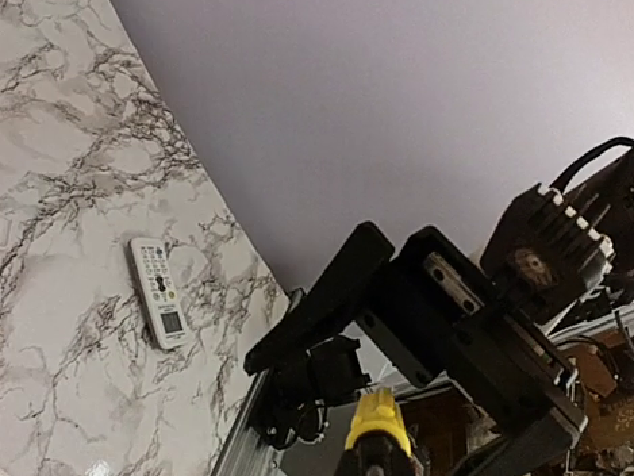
how far is pixel (188, 157) from pixel (7, 340) in real life
Use centimeters.
Answer: about 42.0 cm
Depth of pixel (188, 157) from the viewer (centimeters)?
Answer: about 69.0 cm
Which is more close to camera, pixel (7, 340) or pixel (481, 344)?
Answer: pixel (481, 344)
